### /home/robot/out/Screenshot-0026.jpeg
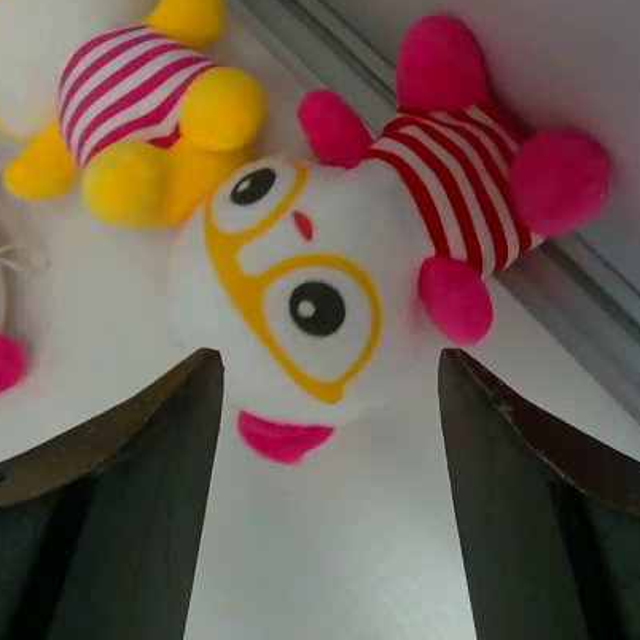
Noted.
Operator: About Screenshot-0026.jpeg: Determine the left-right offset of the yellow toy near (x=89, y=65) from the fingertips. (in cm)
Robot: About 11.1 cm to the left, I think.
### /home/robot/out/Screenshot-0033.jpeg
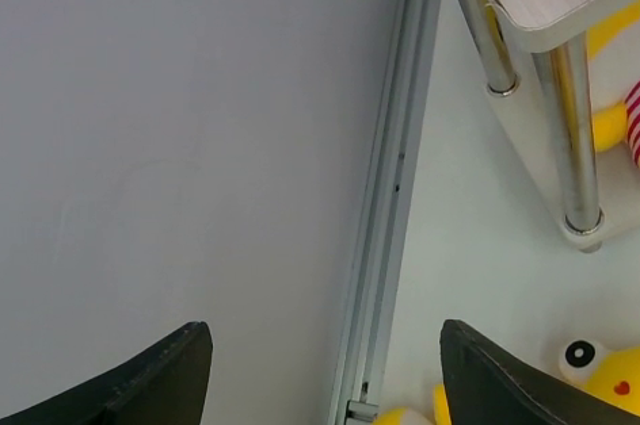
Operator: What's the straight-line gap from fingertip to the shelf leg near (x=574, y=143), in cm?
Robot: Distance is 23.7 cm.
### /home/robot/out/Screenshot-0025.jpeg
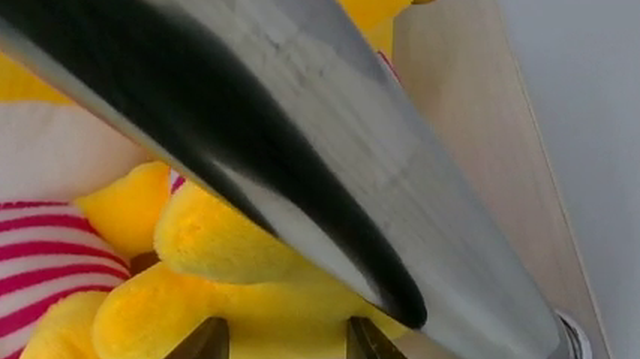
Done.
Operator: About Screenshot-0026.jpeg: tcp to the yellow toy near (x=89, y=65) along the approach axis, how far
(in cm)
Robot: That'd be 17.2 cm.
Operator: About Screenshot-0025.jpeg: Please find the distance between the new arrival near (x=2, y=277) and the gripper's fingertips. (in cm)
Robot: Around 10.6 cm, I'd say.
